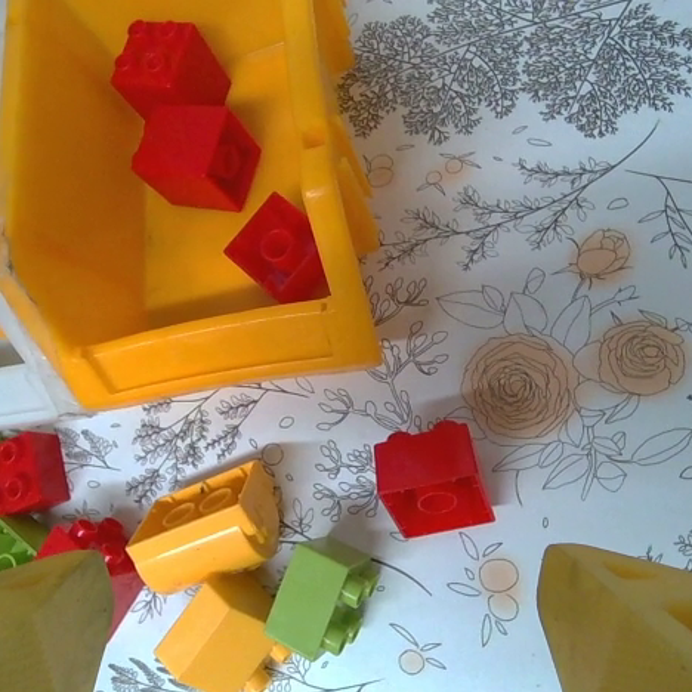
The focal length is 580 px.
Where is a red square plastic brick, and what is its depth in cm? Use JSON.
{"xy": [429, 484], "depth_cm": 17.5}
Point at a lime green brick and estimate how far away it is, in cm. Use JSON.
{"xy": [328, 583], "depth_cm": 18.2}
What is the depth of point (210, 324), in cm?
20.0
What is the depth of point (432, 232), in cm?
23.0
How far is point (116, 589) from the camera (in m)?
0.217
